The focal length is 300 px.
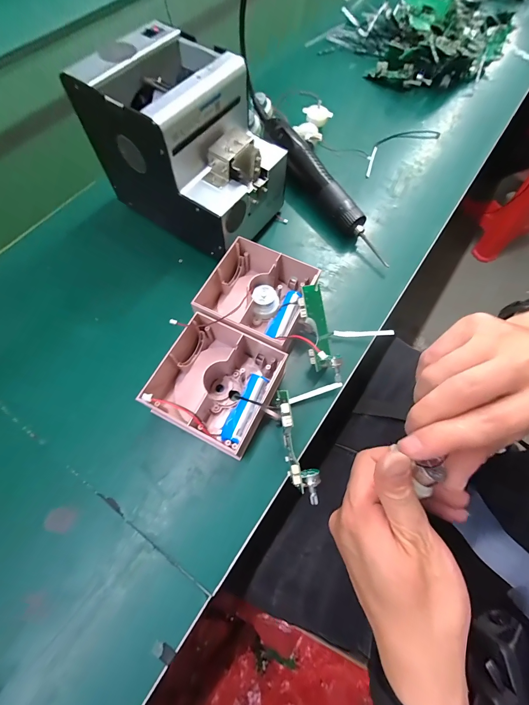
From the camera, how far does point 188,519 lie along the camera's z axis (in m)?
0.266

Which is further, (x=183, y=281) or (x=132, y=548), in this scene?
(x=183, y=281)

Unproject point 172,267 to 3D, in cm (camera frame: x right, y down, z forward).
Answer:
(-11.4, -10.6, 37.3)

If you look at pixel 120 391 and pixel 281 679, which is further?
pixel 281 679

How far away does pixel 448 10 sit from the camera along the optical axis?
494mm

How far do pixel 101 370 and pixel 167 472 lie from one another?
13.5 cm

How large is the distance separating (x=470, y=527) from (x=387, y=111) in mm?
632

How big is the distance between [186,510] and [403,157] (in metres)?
0.558

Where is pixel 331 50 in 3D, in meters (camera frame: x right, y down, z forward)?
(0.125, -0.565, 0.560)

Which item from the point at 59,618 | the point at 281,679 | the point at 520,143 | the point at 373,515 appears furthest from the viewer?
the point at 520,143

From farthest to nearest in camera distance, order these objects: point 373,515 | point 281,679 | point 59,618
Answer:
point 281,679, point 59,618, point 373,515

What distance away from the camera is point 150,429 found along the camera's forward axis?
0.298 metres

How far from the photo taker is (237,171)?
0.305 metres

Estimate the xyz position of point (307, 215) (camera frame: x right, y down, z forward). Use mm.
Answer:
(57, -183, 400)

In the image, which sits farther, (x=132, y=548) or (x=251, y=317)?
(x=251, y=317)

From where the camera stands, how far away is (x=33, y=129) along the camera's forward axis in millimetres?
397

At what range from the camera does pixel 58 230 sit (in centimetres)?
38.6

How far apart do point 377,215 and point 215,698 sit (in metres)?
1.010

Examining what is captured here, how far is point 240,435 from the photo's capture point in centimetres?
26.8

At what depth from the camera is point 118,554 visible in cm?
25.6

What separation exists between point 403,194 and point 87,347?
465 millimetres

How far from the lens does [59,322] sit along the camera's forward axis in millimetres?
351

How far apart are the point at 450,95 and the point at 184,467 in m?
0.727
